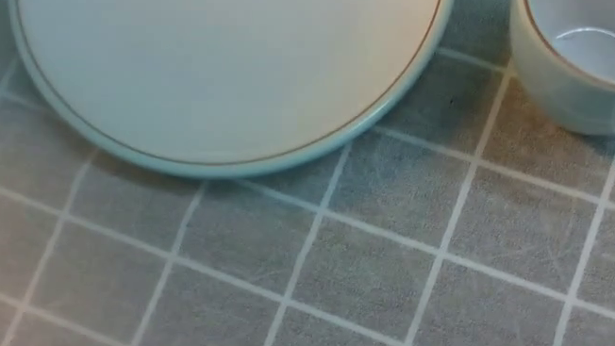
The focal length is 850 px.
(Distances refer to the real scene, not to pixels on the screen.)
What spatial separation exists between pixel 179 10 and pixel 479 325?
0.568ft

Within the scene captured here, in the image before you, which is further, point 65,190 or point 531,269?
point 65,190

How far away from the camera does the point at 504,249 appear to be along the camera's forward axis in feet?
1.06

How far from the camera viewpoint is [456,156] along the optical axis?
1.096 feet

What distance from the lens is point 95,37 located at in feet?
1.15

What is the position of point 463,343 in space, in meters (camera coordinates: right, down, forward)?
(0.057, 0.062, 0.313)

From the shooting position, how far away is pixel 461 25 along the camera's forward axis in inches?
13.77

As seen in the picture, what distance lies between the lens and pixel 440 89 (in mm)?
342

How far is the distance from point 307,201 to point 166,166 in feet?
0.19

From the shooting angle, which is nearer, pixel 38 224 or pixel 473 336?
pixel 473 336

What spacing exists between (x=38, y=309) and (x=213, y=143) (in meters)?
0.10

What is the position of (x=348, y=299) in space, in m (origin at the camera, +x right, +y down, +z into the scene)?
(0.015, 0.048, 0.321)

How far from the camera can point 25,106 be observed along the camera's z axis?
35.7 centimetres

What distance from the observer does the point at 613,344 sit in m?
0.31

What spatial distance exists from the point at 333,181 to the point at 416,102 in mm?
46

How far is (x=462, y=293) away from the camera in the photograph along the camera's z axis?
0.32 meters

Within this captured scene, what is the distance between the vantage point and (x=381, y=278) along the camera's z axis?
0.32 metres

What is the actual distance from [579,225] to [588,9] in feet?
0.27

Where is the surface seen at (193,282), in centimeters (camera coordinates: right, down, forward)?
(-4.4, 4.3, 32.9)

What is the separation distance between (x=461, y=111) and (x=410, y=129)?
2.1cm
